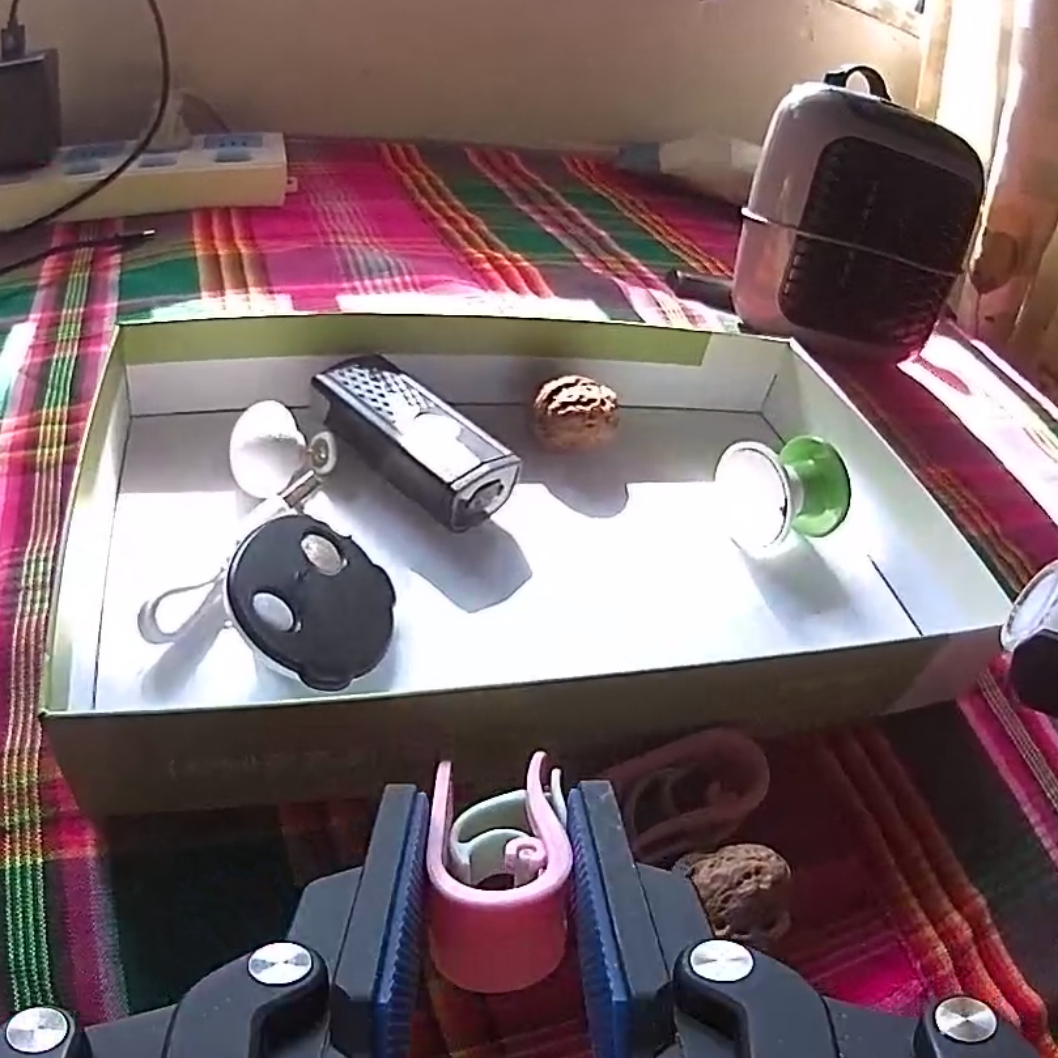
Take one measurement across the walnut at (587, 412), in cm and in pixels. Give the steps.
Actual size ~ 2.7 cm
Edges: (532, 412), (617, 412)
Size in the image = 617 - 532 = 85 px
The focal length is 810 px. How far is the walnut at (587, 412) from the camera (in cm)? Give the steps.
Distance = focal length * actual size / size in the image = 810 * 2.7 / 85 = 25.7 cm
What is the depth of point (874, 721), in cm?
20.8
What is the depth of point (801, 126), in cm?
29.2
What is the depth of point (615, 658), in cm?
20.6
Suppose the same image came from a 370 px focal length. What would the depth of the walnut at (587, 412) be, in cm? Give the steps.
Distance = focal length * actual size / size in the image = 370 * 2.7 / 85 = 11.8 cm
